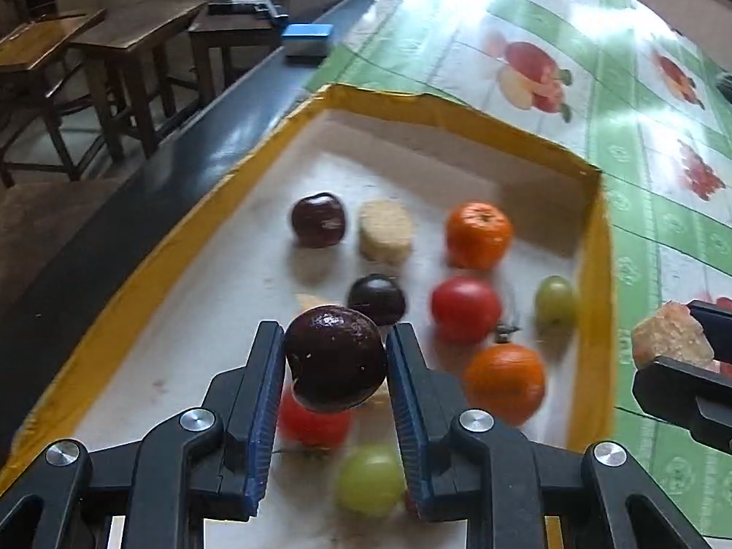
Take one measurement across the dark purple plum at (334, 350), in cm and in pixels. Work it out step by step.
Real size: about 3.0 cm
Edge pixels: (324, 305), (348, 410)
Size in the image = sqrt((348 - 324)^2 + (410 - 305)^2) = 108 px
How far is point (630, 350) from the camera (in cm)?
20.4
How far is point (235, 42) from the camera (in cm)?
110.1
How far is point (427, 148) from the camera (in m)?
0.28
